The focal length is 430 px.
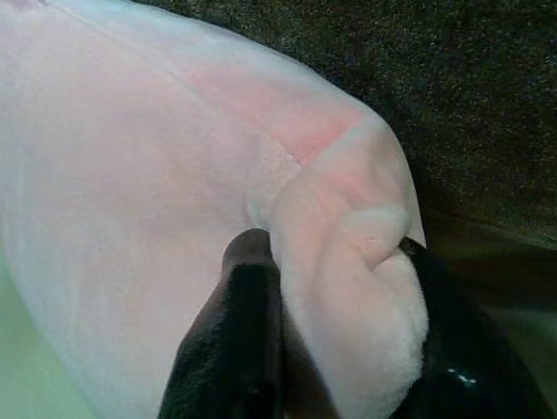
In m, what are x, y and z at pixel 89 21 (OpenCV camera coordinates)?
(-0.071, -0.070, 0.163)

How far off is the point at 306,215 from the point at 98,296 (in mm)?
94

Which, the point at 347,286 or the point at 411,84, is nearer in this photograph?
the point at 347,286

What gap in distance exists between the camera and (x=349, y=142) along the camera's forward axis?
94mm

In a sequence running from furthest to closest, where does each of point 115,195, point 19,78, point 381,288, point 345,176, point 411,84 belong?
1. point 19,78
2. point 115,195
3. point 411,84
4. point 345,176
5. point 381,288

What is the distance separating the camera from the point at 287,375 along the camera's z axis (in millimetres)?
69

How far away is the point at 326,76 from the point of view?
0.113 metres

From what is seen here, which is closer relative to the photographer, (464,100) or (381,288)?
(381,288)

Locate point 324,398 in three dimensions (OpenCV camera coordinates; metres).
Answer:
(0.007, 0.029, 0.064)

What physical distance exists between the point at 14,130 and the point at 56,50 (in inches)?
1.50

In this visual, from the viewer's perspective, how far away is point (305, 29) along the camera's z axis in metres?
0.112

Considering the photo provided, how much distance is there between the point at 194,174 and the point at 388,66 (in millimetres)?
58

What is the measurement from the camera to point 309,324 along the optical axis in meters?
0.066

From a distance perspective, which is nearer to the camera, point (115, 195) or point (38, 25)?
point (115, 195)

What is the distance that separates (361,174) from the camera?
86 mm

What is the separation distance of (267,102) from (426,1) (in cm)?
4.2

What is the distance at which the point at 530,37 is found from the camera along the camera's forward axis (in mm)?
85

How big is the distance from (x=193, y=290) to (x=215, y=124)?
0.147 feet

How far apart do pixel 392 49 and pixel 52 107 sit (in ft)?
0.394

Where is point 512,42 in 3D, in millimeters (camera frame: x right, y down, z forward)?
(49, -35, 88)

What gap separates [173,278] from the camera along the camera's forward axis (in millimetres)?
121

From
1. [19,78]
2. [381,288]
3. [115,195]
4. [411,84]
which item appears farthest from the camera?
[19,78]

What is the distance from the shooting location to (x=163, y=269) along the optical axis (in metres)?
0.124
